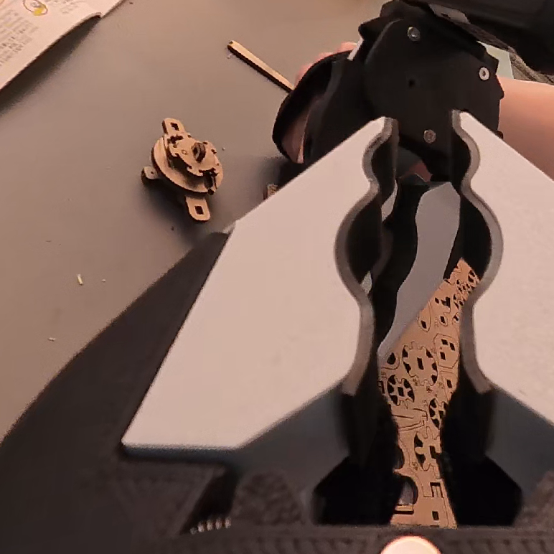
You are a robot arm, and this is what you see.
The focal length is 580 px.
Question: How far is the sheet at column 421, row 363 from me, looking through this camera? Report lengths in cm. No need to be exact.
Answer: About 29cm.

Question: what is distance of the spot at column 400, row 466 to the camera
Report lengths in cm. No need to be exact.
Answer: About 25cm.

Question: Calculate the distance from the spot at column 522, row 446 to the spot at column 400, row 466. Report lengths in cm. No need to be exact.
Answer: About 20cm.

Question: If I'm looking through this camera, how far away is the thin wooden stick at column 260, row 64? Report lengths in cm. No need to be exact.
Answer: About 35cm.

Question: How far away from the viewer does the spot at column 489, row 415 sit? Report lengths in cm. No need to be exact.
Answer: About 7cm.

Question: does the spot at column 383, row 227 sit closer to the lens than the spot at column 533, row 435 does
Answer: Nope.

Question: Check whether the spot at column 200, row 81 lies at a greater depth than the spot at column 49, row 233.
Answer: Yep.

